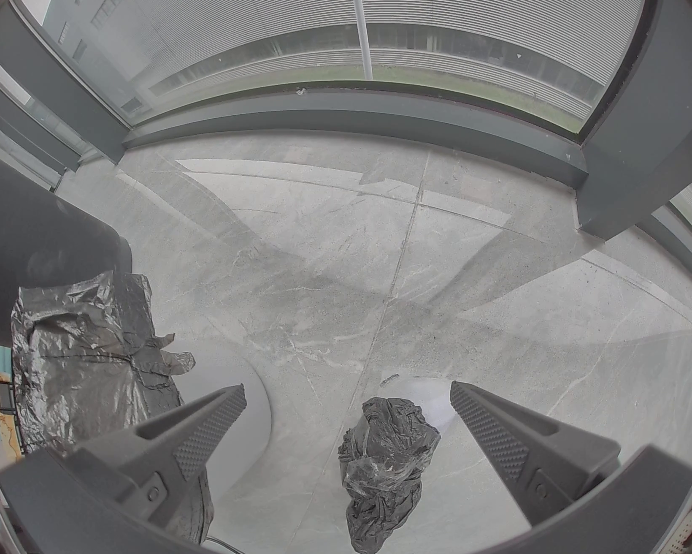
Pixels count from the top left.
1. I want to know how far point [360, 232] is from the camera. Measure in cm. Format: JSON
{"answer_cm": 29.1}
2. does point [378, 428] sit further than 9 cm away from the lens
Format: JSON
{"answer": true}
3. In terms of distance to the camera, which is greater: point [399, 170] or point [317, 389]? Format: JSON
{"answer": "point [399, 170]"}
4. In this picture, how far from the camera is point [245, 187] in cm? Format: JSON
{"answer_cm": 35.7}
5. Depth of point [240, 118] from the viewer in cm? Format: JSON
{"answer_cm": 37.8}
